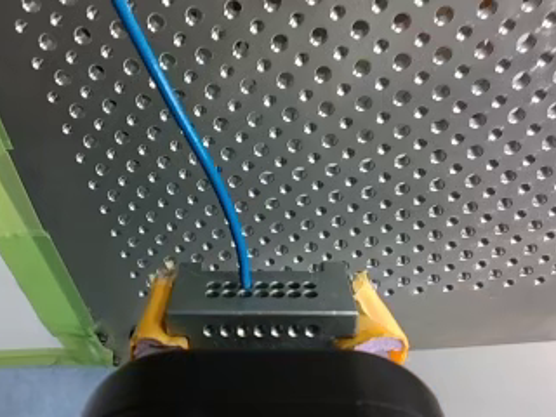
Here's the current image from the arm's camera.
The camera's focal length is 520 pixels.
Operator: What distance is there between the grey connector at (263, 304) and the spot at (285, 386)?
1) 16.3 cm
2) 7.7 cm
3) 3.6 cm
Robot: 3
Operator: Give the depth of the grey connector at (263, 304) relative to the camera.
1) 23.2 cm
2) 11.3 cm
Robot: 2
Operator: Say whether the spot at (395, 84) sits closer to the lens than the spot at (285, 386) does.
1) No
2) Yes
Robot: 1
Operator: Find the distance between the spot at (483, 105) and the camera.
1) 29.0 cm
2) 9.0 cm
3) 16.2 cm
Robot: 1
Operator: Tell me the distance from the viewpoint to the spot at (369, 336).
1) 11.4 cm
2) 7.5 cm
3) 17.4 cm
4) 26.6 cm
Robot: 1
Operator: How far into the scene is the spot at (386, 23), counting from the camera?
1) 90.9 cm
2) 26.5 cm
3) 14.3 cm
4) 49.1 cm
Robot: 2
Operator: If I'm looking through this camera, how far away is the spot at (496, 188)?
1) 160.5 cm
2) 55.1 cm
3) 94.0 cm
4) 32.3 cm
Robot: 4
